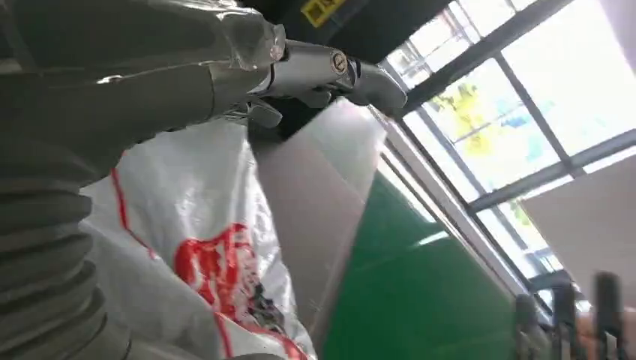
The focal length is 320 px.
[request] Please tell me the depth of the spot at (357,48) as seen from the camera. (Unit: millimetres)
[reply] approximately 295 mm
